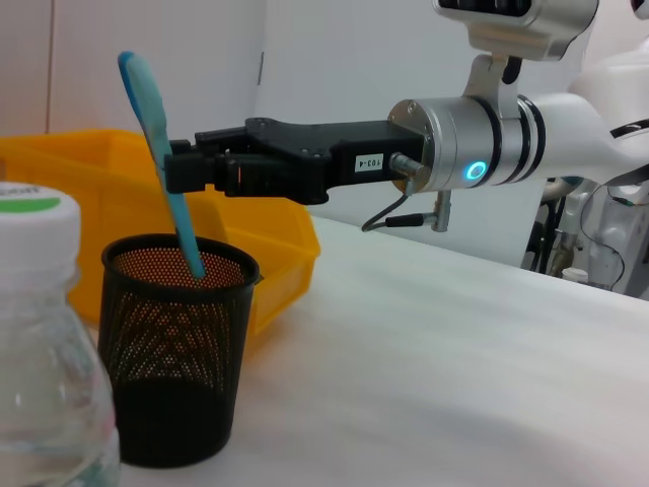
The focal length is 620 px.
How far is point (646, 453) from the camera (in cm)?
42.7
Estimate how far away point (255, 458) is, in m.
0.35
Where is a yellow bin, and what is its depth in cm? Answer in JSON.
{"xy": [276, 225], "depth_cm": 52.7}
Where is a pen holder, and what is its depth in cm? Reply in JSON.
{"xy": [172, 329], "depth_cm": 30.5}
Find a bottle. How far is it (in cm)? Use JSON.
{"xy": [59, 441], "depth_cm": 15.2}
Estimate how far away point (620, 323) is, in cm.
66.0
